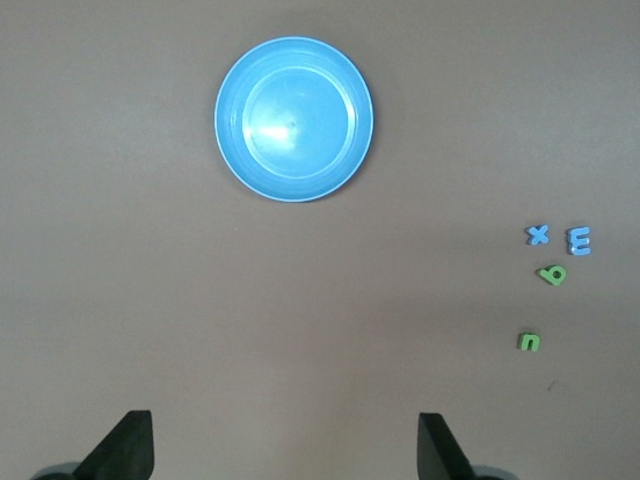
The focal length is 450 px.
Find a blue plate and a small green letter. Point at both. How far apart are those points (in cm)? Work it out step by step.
Blue plate: pixel (292, 113), depth ≈ 57.7 cm
Small green letter: pixel (555, 274), depth ≈ 60.6 cm
Gap in the image plane ≈ 41.2 cm
Depth gap = 60.6 − 57.7 = 2.9 cm
Distance = √(gap in the image plane² + depth gap²) = √(41.2² + 2.9²) = 41.3 cm
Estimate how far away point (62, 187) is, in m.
0.61
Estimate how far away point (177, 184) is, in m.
0.61
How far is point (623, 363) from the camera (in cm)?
62.8
